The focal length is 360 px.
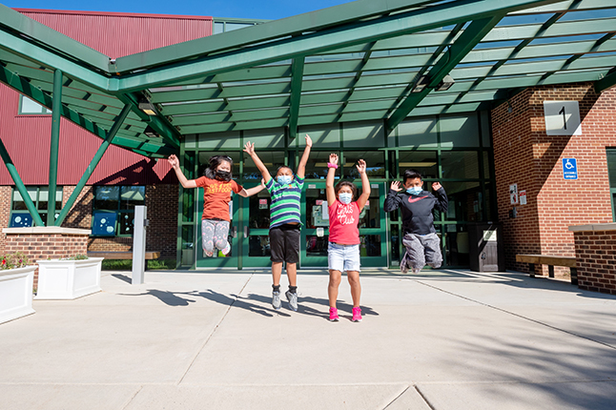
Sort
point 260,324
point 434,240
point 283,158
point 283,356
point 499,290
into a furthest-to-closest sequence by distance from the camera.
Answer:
point 283,158 > point 499,290 > point 434,240 > point 260,324 > point 283,356

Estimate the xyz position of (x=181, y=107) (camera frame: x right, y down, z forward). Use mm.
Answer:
(-3170, -2452, 8984)

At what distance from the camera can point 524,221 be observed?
29.7 ft

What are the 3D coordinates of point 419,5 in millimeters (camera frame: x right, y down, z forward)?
(1796, -3229, 5789)

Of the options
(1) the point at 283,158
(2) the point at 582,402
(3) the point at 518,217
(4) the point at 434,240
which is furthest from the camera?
(1) the point at 283,158

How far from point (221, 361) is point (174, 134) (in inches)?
357

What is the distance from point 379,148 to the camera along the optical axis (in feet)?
36.0

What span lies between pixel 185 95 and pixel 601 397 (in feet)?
28.0

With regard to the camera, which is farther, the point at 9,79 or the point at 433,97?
the point at 433,97

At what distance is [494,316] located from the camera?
416 centimetres

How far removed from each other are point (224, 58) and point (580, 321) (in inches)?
256

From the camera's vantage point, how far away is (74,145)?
1417cm

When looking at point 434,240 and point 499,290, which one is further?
point 499,290

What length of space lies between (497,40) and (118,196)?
13.6 metres

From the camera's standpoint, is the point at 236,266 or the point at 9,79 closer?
the point at 9,79

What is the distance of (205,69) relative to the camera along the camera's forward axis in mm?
6547

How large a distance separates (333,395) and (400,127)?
9950 millimetres

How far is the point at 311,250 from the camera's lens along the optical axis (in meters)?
10.6

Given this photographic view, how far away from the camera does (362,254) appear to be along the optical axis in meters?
10.6

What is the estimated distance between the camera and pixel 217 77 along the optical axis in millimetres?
7543

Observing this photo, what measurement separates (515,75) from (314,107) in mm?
5087

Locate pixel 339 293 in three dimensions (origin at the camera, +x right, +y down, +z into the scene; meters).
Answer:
(0.54, 1.48, 6.02)

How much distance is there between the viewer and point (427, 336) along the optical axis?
3.32 metres
